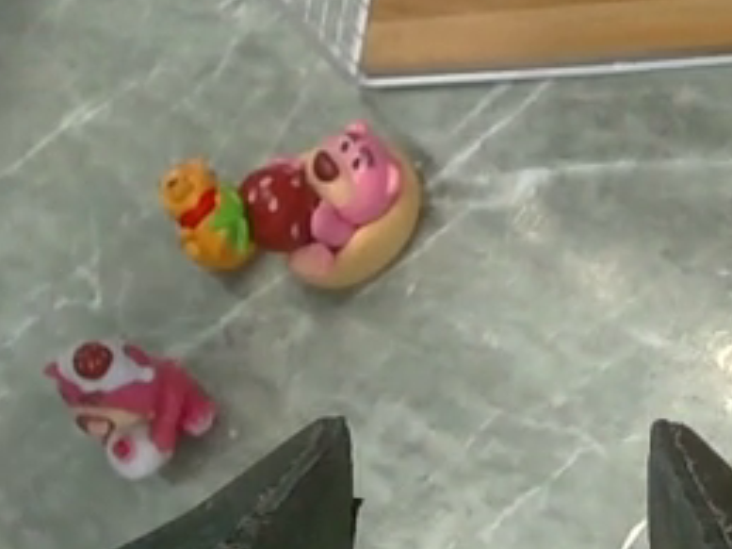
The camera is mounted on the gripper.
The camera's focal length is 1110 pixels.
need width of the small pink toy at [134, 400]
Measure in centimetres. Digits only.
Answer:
4.1
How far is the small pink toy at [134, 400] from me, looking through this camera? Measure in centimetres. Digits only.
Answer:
39.8
